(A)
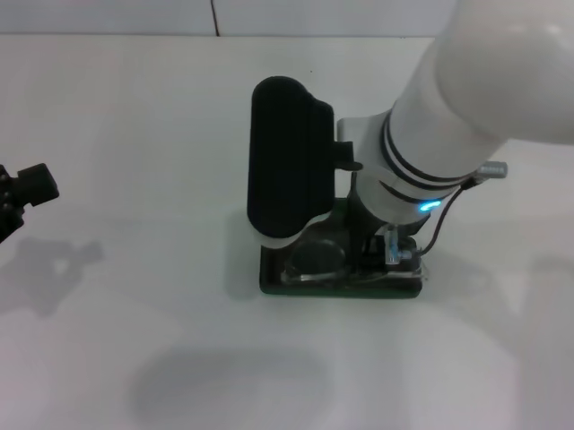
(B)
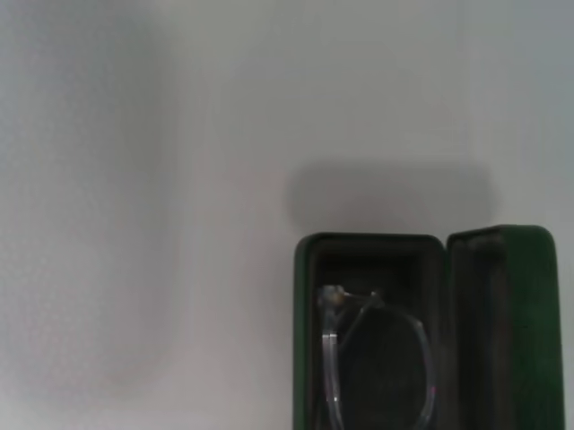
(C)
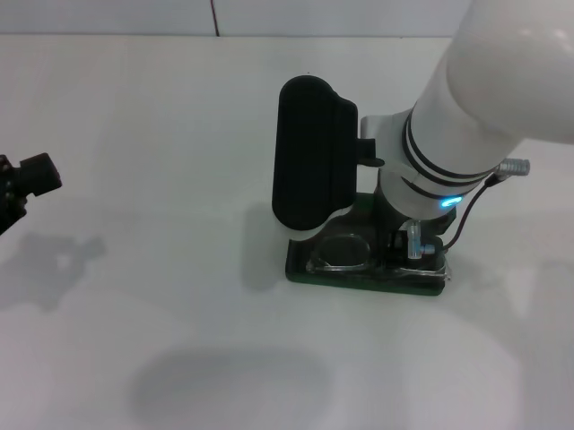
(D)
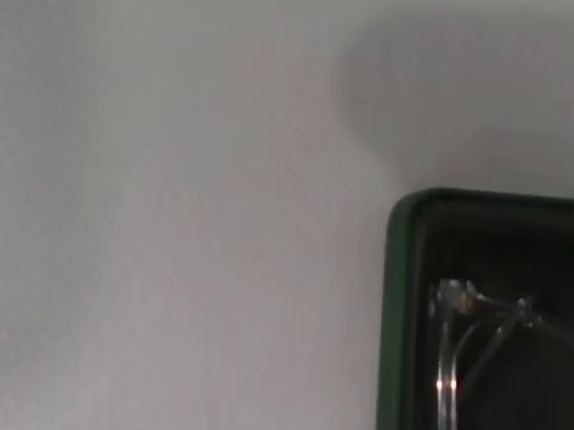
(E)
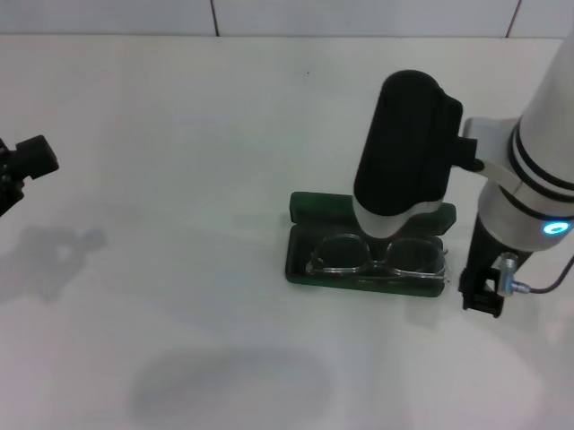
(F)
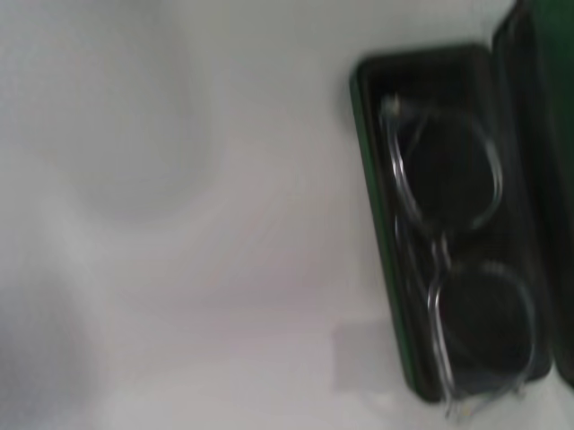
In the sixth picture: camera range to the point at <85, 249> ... 24 cm
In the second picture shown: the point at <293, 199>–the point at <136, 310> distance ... 9 cm
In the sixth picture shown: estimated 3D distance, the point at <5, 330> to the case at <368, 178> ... 17 cm
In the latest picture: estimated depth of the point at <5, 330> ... 23 cm
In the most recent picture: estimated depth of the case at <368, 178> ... 26 cm
